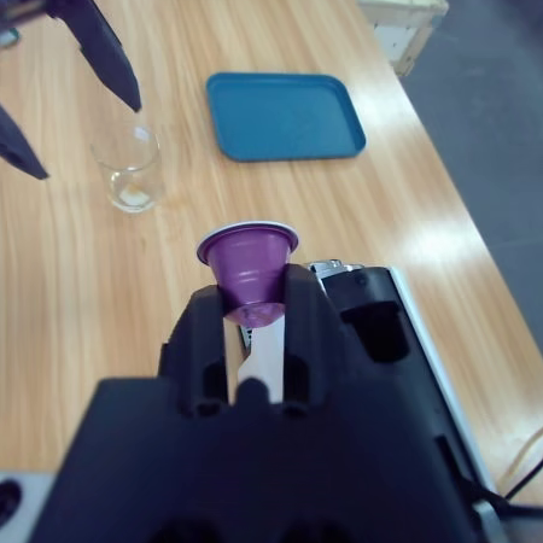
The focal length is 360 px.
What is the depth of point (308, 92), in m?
0.606
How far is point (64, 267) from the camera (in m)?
0.420
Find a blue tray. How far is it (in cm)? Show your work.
Position in the image: (269, 116)
Edges: (212, 117), (357, 117)
Size in pixels = 357 - 212 = 145 px
Real size ≈ 24.3 cm
Distance = focal length * real size / size in pixels = 360 * 24.3 / 145 = 60.3 cm
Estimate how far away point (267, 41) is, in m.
0.634
